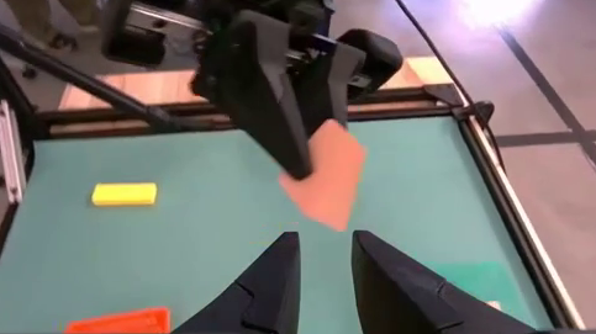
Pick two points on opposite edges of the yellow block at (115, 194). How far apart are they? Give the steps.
True size ≈ 9.6 cm
Opposite edges: (93, 194), (156, 194)
Size in the image = 156 - 93 = 63 px
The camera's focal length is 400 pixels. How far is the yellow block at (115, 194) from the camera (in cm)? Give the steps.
Distance = focal length × true size / size in the image = 400 × 9.6 / 63 = 61.0 cm
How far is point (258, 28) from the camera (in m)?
0.19
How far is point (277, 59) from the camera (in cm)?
19.9
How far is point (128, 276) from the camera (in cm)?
54.4
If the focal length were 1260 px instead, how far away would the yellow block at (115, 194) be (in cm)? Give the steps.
Distance = focal length × true size / size in the image = 1260 × 9.6 / 63 = 192.0 cm
